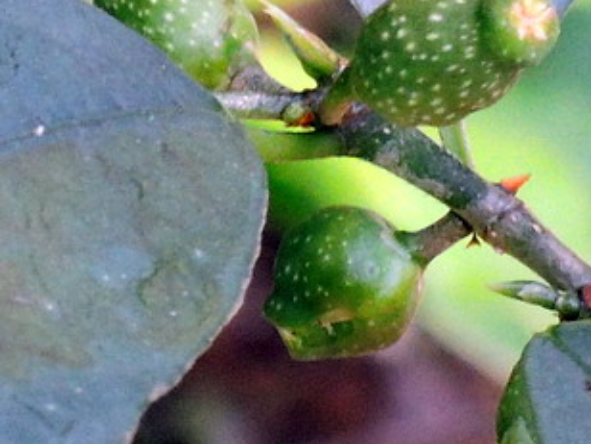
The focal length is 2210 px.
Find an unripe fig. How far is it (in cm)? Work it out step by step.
Location: (449, 47)
Opposite edges: (352, 87), (553, 6)
Apparent size = √((553 − 352)² + (87 − 6)²) = 217 px
Physical size ≈ 1.4 cm
Depth = focal length × physical size ÷ apparent size = 2210 × 1.4 ÷ 217 = 14.3 cm
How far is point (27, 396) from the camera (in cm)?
12.2
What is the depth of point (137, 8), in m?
0.161
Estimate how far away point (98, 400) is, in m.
0.124
